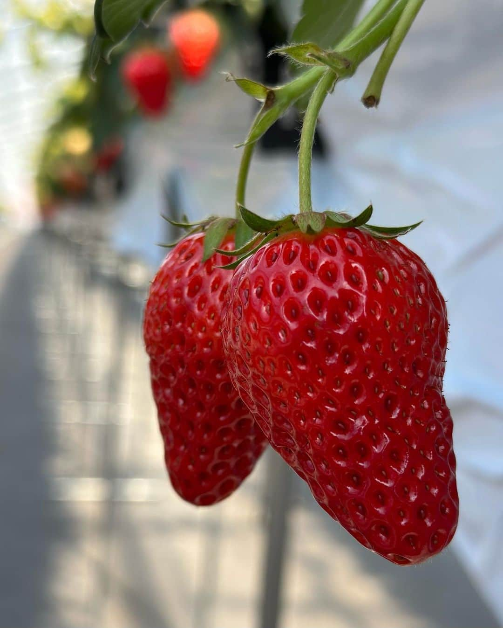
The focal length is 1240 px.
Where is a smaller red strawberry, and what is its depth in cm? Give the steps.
Location: (196, 376)
Edge pixels: (181, 241), (214, 502)
Apparent size = sqrt((214 - 181)^2 + (502 - 241)^2) = 263 px
True size ≈ 4.8 cm
Depth = focal length * true size / apparent size = 1240 * 4.8 / 263 = 22.6 cm
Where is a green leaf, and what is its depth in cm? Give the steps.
Location: (314, 56)
Edge pixels: (271, 50), (350, 65)
Apparent size = sqrt((350 - 271)^2 + (65 - 50)^2) = 80 px
True size ≈ 1.2 cm
Depth = focal length * true size / apparent size = 1240 * 1.2 / 80 = 18.6 cm
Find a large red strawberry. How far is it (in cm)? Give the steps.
Location: (350, 380)
Edge pixels: (297, 217), (420, 561)
Apparent size = sqrt((420 - 297)^2 + (561 - 217)^2) = 365 px
True size ≈ 5.8 cm
Depth = focal length * true size / apparent size = 1240 * 5.8 / 365 = 19.7 cm
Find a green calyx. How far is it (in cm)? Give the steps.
Location: (306, 227)
Edge pixels: (215, 250), (421, 222)
Apparent size = sqrt((421 - 215)^2 + (250 - 222)^2) = 208 px
True size ≈ 3.3 cm
Depth = focal length * true size / apparent size = 1240 * 3.3 / 208 = 19.7 cm
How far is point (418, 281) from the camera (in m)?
0.199
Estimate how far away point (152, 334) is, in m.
0.229
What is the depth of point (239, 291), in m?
0.201
